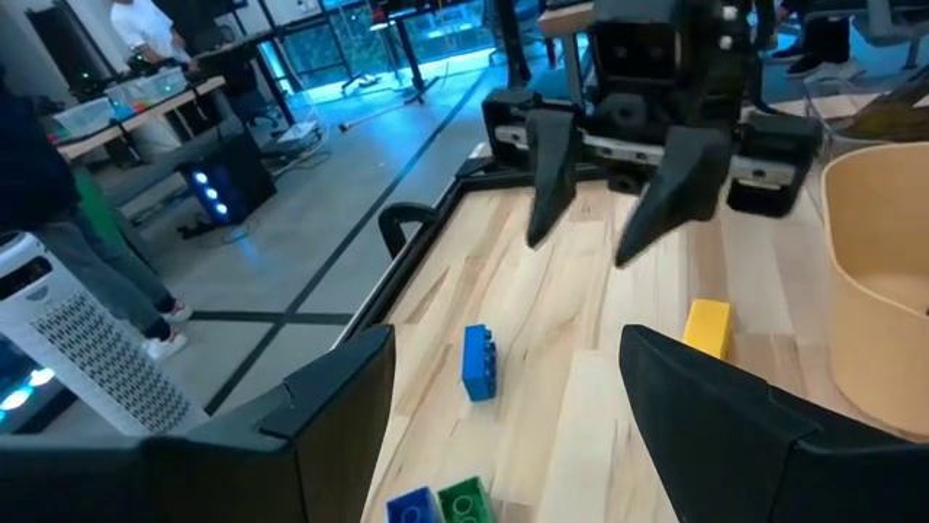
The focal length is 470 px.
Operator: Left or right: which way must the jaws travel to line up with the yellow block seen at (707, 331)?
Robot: Right.
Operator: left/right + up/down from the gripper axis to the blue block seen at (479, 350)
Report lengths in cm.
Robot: Left 0.1 cm / down 16.1 cm.
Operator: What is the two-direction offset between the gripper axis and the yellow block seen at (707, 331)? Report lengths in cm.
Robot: Right 17.9 cm / down 12.0 cm.
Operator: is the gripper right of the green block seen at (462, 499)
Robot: Yes.
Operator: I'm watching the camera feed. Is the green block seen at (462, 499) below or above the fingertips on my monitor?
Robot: Below.
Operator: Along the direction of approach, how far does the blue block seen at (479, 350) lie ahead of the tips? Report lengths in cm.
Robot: ~27.6 cm.
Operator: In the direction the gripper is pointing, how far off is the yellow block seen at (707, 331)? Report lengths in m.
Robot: ~0.234 m.
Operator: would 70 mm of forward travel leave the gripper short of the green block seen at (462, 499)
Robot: Yes.
